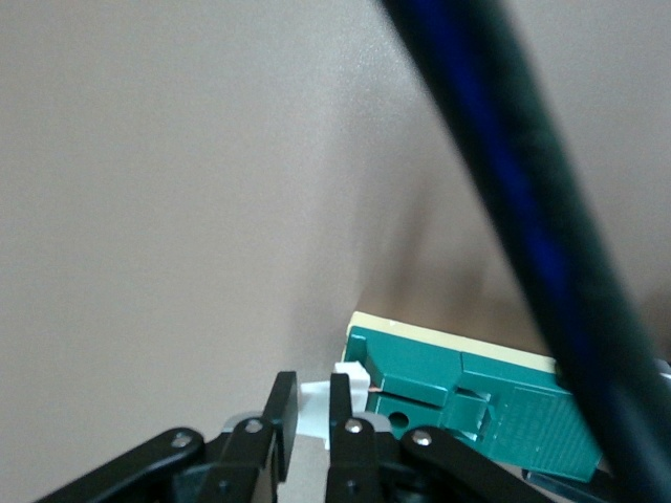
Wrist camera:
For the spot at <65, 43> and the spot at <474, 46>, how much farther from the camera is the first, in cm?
3.4

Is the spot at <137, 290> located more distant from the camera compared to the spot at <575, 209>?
Yes

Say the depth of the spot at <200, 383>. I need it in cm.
24.0

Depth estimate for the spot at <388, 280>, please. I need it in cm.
19.9

